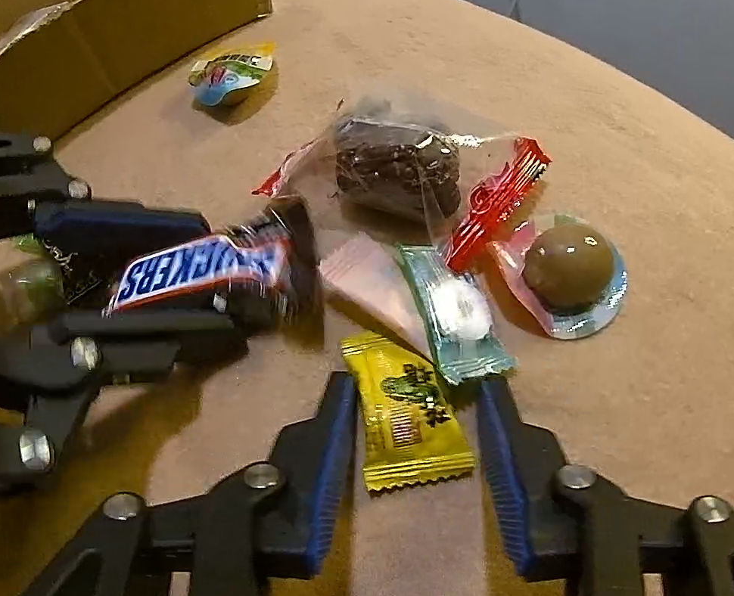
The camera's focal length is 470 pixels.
Let me know whether pixel (506, 73) is farther from the camera than 90 mm.
yep
Let me know whether pixel (375, 444) is farther from the camera than 210 mm.
nope
Let me know whether pixel (29, 442) is farther from the camera than 160 mm.
nope
Let me know whether pixel (502, 470) is farther from the camera than 200 mm.
nope
Let me know whether pixel (168, 17) is farther from the camera than 90 mm.
yep
Let me know whether pixel (657, 493) is farther from the camera than 60 mm.
yep
Checking: how far is pixel (395, 159) from my camera right now, in millimeters? Use a full sentence.
The depth at pixel (395, 159) is 131 mm.
